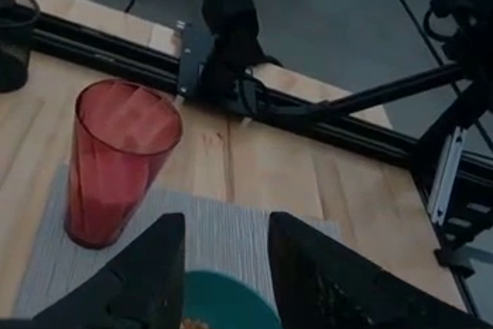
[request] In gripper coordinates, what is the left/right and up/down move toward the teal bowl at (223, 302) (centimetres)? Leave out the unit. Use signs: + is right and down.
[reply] (1.6, 21.4)
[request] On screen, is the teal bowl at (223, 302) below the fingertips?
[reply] yes
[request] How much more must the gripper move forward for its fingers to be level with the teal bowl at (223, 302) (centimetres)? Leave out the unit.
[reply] 25.2
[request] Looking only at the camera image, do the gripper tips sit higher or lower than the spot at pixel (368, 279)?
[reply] higher
